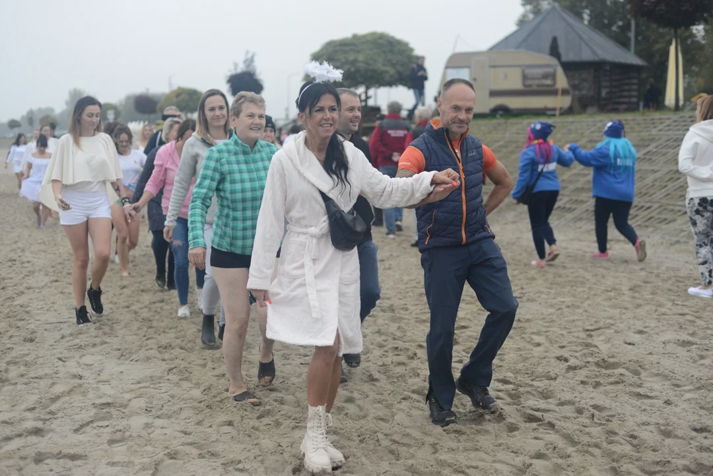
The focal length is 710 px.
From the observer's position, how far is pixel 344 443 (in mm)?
4141

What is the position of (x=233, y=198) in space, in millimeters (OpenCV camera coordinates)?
(-818, -265, 4699)

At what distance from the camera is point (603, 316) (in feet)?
23.0

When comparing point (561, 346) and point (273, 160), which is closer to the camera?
point (273, 160)

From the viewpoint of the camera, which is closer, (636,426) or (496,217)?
(636,426)

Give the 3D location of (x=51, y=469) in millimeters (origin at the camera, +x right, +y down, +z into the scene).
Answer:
(-1607, 1220, 3730)

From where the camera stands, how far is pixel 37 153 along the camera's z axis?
53.2 ft

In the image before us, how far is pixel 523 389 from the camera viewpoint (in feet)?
16.5

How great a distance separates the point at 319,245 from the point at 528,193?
615cm

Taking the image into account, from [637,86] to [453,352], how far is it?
3365cm

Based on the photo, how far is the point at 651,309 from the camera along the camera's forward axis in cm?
718

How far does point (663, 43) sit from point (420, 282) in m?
38.2

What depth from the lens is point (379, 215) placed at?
14617 mm

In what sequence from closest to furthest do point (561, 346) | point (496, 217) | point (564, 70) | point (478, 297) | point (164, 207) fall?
point (478, 297), point (561, 346), point (164, 207), point (496, 217), point (564, 70)

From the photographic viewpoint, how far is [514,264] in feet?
33.2

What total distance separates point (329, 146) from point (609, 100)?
34.2 metres

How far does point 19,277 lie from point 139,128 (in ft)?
15.4

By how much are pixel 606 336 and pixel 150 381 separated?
3902mm

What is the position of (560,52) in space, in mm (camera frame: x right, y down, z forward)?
(9493, -8631, 32969)

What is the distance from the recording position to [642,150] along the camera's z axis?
609 inches

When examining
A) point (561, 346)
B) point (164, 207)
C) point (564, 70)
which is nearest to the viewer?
point (561, 346)

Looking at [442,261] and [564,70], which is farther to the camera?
[564,70]

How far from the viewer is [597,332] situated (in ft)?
21.1
